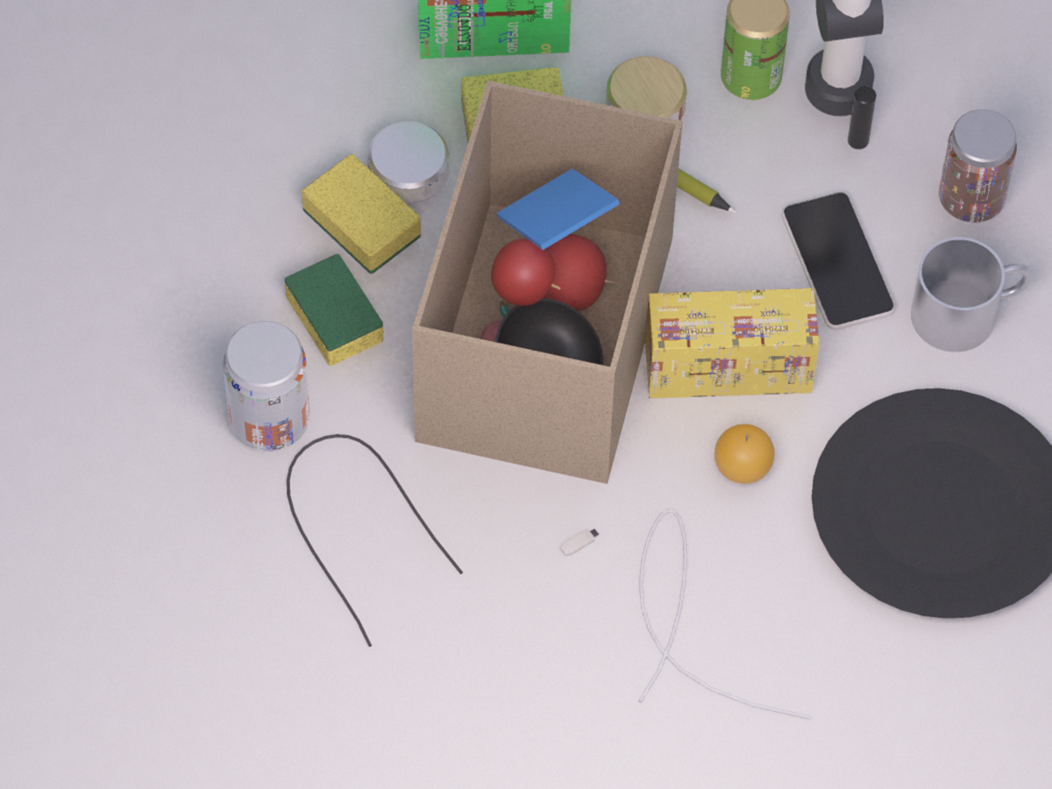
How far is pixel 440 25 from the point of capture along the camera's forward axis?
4076mm

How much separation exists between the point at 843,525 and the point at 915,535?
0.073 meters

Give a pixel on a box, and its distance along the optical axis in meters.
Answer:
(731,343), 3.838 meters

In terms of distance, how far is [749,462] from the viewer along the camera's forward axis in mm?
3828

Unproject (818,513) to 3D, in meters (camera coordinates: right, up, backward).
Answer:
(0.292, -0.118, -3.838)

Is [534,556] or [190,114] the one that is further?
[190,114]

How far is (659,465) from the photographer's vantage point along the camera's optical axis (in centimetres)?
388.0

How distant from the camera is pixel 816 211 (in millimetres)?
4026

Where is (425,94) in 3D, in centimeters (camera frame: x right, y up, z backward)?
(-10.7, 32.0, -410.4)

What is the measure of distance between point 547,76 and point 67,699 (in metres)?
0.853

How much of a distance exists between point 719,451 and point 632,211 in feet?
0.961

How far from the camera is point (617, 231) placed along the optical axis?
401.6cm

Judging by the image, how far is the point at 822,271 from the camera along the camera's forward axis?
398.9cm

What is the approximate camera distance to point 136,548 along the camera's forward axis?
3825mm

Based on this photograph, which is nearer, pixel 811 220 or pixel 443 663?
pixel 443 663

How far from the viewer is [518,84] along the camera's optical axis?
159.99 inches

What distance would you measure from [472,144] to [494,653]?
19.82 inches
